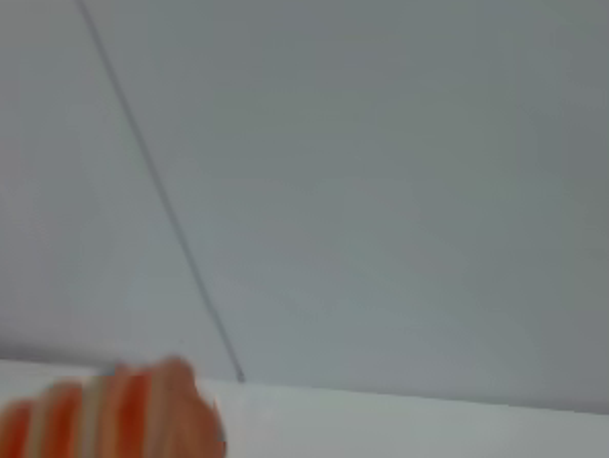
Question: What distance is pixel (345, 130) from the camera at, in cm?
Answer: I'd say 56.2 cm.

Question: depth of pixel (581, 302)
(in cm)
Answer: Its depth is about 52.5 cm.

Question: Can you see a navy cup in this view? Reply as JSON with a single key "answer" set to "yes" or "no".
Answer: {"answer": "no"}

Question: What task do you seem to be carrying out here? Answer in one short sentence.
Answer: No clear task can be made out, as no object is plainly being handled in view.

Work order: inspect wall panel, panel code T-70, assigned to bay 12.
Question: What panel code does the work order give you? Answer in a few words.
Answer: T-70

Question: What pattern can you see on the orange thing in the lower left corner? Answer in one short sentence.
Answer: It has alternating orange and pale stripes.

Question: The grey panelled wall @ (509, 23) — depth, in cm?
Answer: Roughly 47.4 cm from the viewpoint.

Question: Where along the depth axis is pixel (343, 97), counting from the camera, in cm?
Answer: Close to 55.2 cm.

